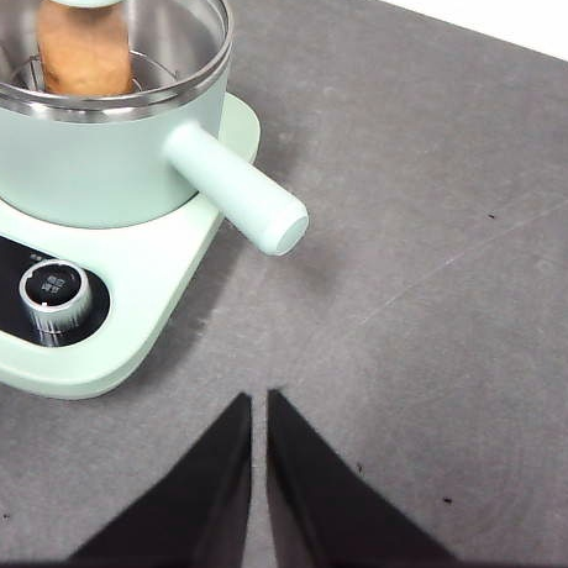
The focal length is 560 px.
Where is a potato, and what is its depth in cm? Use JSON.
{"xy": [83, 47], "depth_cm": 29.6}
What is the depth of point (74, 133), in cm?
27.2
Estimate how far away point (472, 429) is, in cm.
35.2
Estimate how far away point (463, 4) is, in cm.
62.7
